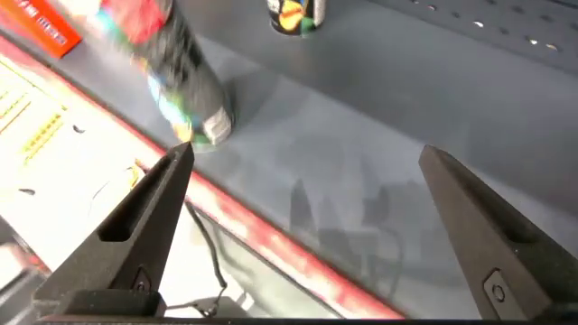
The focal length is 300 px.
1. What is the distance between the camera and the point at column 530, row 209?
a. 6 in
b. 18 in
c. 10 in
c
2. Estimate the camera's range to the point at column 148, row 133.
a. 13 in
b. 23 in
a
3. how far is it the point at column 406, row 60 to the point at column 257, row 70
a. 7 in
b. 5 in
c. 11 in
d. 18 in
a
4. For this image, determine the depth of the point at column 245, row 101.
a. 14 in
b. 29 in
a
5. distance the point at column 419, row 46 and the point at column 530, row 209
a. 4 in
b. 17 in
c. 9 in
c
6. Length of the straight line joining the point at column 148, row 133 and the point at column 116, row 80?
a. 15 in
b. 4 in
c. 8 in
b
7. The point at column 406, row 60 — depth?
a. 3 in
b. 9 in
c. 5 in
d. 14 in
d
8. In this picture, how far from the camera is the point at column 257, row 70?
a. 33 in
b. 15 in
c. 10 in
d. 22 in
b
